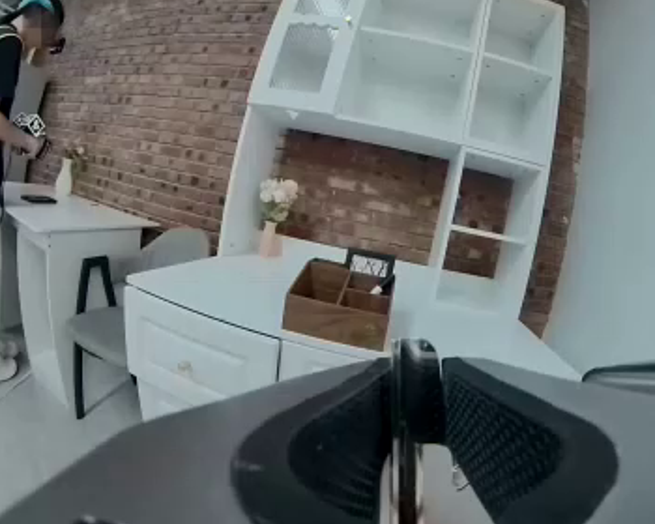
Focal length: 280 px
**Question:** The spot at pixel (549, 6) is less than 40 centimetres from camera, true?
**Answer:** No.

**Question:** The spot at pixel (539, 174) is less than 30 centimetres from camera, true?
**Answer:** No.

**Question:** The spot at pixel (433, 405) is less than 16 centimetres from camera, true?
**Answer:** Yes.

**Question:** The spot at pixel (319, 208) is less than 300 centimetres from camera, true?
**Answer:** Yes.

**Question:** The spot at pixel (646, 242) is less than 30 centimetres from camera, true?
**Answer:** No.

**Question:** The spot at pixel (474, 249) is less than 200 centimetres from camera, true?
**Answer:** Yes.

